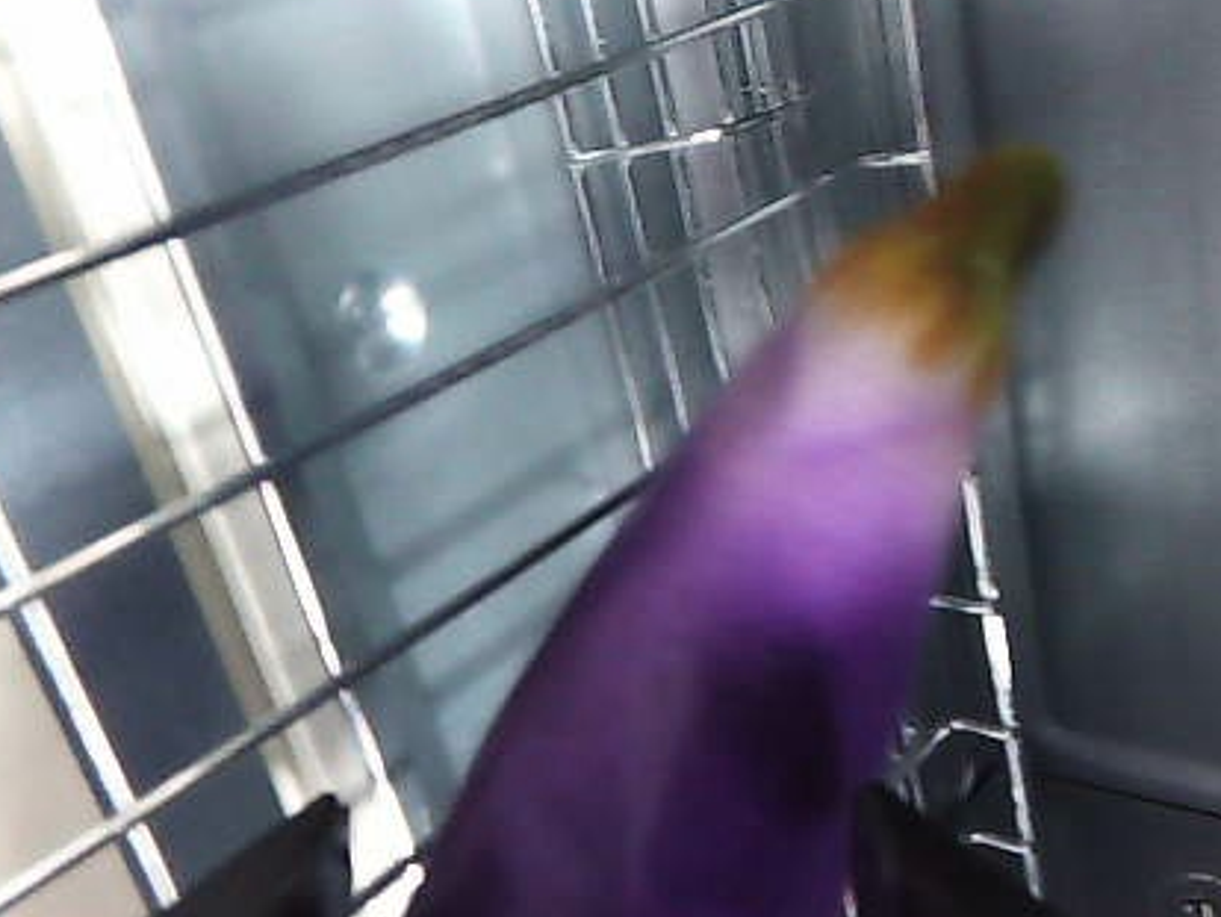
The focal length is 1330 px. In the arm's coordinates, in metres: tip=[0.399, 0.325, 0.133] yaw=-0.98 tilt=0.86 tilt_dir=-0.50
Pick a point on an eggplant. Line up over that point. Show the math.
Eggplant: at (694, 818)
Spot straight below the gripper: (609, 834)
Offset right in the image ~ -0.001 m
Offset up in the image ~ 0.004 m
Image right, in the arm's axes = (cos(yaw), sin(yaw)) = (cos(-0.98), sin(-0.98)) = (0.557, -0.830)
Image up, in the arm's axes = (-sin(yaw), cos(yaw)) = (0.830, 0.557)
Move = offset right * image right + offset up * image up = -0.001 * (0.557, -0.830) + 0.004 * (0.830, 0.557) = (0.003, 0.003) m
Goal = tip + move = (0.399, 0.325) + (0.003, 0.003) = (0.402, 0.328) m
Distance to move = sqrt(0.003**2 + 0.003**2) = 0.004 m
Lined up to begin with (within 0.02 m)? 0.004 < 0.02, so yes
